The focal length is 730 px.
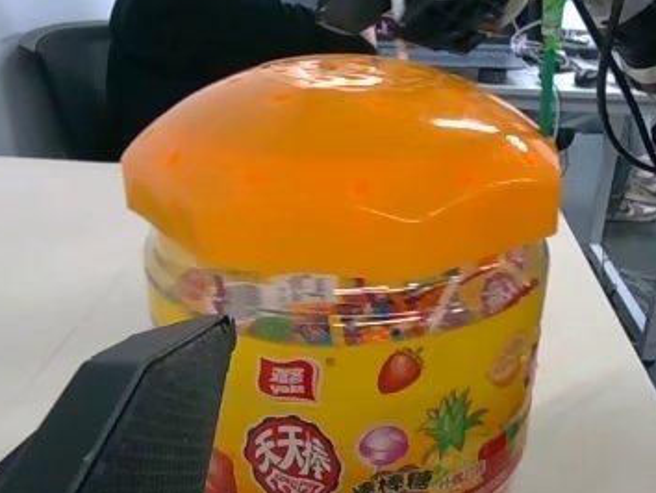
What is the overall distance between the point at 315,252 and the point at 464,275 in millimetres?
41

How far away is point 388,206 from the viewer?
0.599ft

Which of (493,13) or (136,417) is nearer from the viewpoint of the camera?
(136,417)

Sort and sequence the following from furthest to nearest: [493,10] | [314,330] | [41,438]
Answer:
1. [493,10]
2. [314,330]
3. [41,438]

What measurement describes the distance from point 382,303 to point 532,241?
0.170 feet

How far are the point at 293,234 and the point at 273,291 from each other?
17 millimetres

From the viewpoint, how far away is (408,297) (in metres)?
0.191

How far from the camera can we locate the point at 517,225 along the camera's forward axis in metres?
0.199

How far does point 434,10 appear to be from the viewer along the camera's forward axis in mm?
371

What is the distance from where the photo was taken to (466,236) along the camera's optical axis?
0.619 ft

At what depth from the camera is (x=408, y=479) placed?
21.1 cm

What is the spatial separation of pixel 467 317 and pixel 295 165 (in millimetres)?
61

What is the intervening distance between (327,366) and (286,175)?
0.164 ft

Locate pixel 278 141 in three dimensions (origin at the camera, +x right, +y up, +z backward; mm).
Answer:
(-12, 27, -196)

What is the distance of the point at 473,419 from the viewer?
21.2 cm

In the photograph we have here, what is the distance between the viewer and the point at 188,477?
0.084 metres

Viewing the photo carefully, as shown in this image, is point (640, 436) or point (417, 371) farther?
point (640, 436)

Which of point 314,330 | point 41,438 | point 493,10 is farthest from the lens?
point 493,10

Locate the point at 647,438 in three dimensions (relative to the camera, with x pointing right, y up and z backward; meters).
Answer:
(0.177, -0.107, -0.382)

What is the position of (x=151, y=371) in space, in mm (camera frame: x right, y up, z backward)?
(-17, -13, -76)

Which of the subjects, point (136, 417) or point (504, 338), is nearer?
point (136, 417)

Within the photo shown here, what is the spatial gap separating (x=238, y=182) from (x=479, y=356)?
0.081 m

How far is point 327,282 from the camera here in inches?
7.46
